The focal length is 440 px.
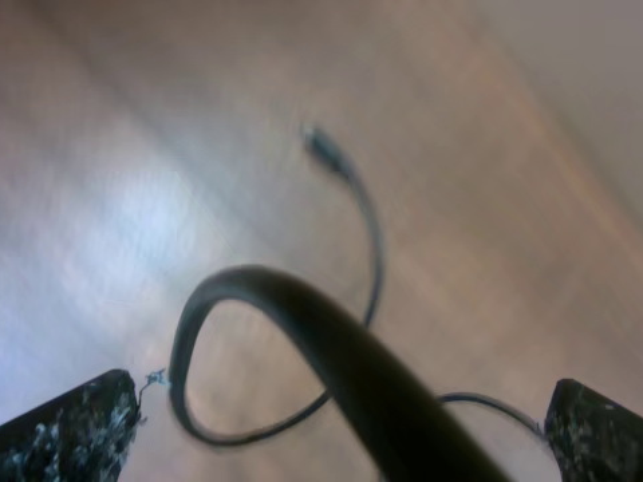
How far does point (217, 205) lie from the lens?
1.005 ft

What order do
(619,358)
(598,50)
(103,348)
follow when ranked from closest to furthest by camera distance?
(103,348) < (598,50) < (619,358)

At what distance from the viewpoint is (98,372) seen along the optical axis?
282 millimetres

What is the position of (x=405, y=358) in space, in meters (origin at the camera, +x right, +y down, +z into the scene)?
(0.063, 0.088, 0.324)

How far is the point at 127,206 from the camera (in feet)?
0.966

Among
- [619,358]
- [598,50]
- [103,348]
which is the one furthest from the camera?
[619,358]

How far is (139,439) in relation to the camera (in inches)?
11.17

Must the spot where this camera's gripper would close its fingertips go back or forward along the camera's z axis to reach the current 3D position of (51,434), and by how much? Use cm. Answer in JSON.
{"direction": "back", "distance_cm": 2.4}

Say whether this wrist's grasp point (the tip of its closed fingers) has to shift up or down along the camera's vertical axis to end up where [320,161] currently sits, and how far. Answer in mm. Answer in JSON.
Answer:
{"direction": "up", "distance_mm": 93}

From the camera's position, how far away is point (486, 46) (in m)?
0.362

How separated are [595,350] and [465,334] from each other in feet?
0.416

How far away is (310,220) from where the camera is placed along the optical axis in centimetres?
31.8

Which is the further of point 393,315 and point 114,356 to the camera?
point 393,315

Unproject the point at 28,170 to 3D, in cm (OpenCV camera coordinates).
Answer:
(-18.4, -4.4, 28.5)

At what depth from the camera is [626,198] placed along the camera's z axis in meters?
0.379

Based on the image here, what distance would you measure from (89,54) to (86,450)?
0.294 metres

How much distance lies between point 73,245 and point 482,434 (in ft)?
1.064

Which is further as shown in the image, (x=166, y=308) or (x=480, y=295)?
(x=480, y=295)

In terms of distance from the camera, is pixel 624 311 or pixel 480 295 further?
pixel 624 311

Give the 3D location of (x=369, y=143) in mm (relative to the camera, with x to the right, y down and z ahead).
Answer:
(37, -75, 333)

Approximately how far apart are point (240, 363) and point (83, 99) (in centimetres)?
20.4

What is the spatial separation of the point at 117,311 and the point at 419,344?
213mm

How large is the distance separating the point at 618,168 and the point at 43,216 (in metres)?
0.452

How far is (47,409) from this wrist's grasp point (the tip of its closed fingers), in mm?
55

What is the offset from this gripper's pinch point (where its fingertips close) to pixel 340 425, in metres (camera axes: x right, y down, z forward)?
(0.009, 0.098, 0.215)

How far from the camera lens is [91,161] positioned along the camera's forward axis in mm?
292

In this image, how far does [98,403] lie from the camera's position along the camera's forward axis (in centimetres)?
8.3
